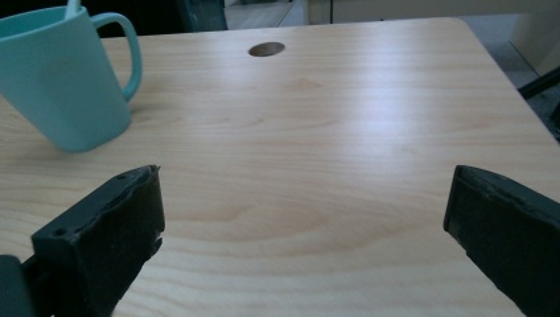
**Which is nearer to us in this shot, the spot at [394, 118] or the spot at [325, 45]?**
Pretty sure it's the spot at [394, 118].

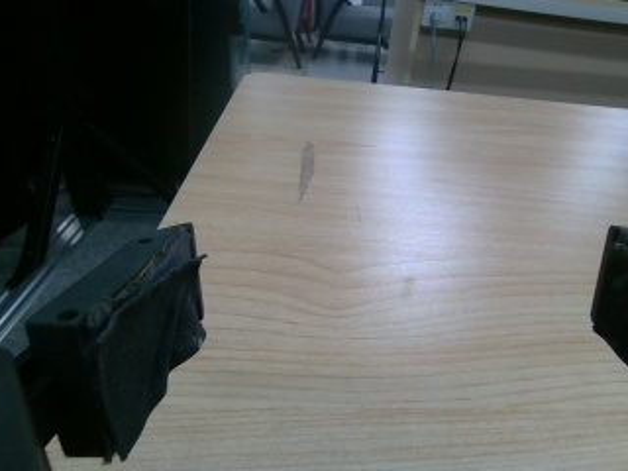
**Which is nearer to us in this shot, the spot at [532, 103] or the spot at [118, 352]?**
Pretty sure it's the spot at [118, 352].

